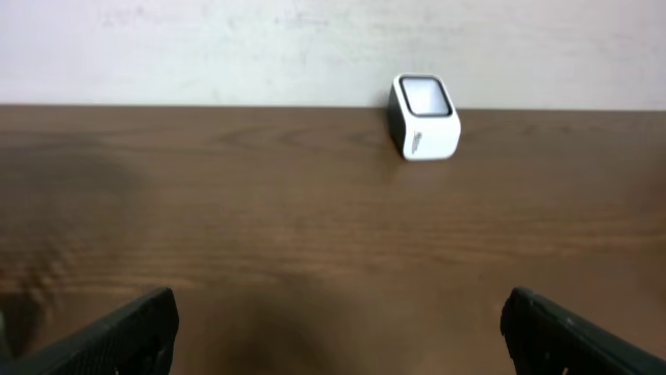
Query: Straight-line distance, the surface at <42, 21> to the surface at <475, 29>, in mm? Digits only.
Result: 641
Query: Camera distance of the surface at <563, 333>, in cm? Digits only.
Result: 6.9
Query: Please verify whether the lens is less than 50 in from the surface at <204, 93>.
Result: Yes
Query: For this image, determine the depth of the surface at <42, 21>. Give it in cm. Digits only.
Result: 45.7
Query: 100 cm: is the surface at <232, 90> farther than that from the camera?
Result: No
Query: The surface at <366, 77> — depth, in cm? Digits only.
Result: 58.3
